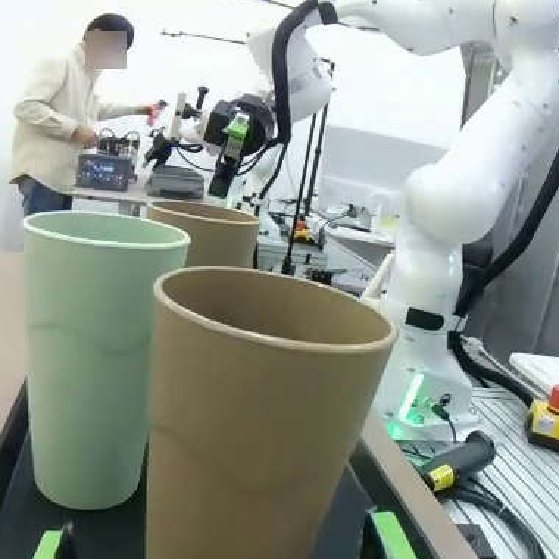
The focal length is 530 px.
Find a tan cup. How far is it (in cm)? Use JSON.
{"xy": [269, 362], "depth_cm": 14.8}
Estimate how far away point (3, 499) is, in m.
0.279
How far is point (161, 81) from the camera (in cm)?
299.0
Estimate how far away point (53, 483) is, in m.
0.285
